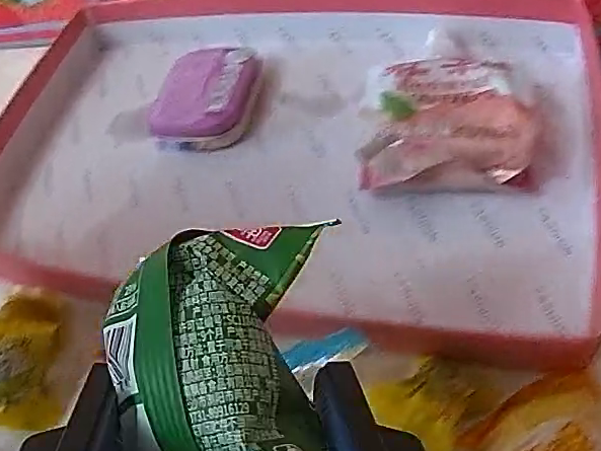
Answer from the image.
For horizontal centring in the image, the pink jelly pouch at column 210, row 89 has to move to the right.
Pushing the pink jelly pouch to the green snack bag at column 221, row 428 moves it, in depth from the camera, closer
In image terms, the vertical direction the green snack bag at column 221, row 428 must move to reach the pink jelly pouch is up.
